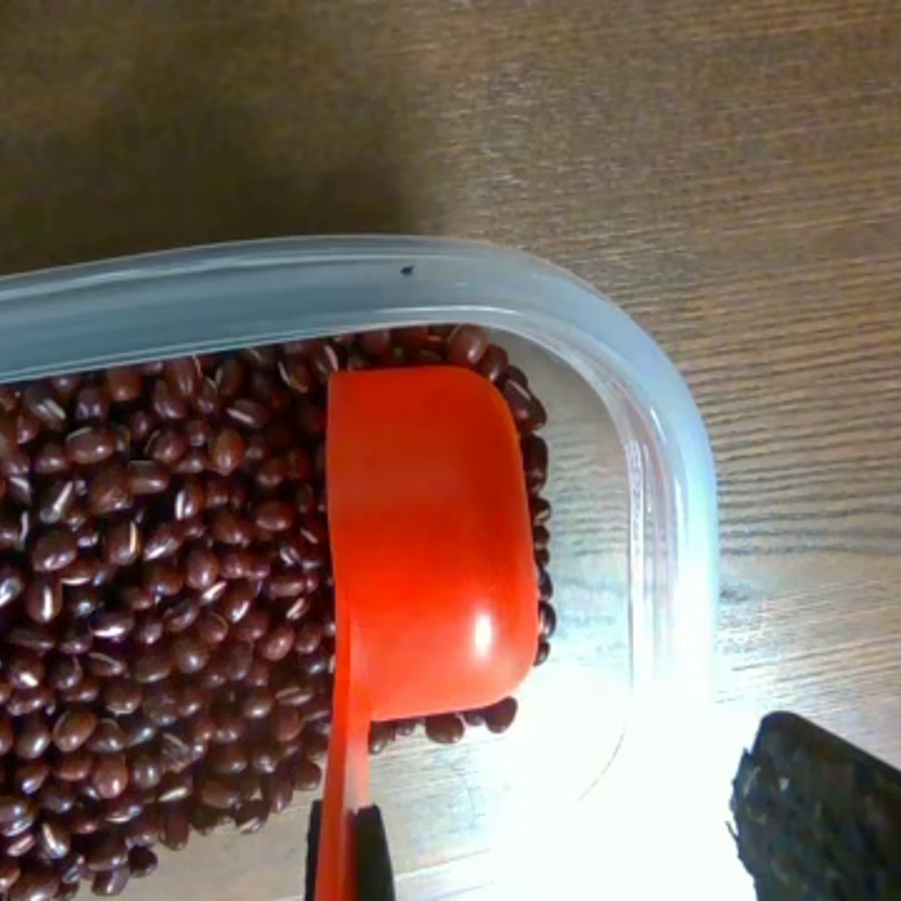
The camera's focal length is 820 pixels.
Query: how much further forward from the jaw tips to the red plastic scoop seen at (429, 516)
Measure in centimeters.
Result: 3.4 centimeters.
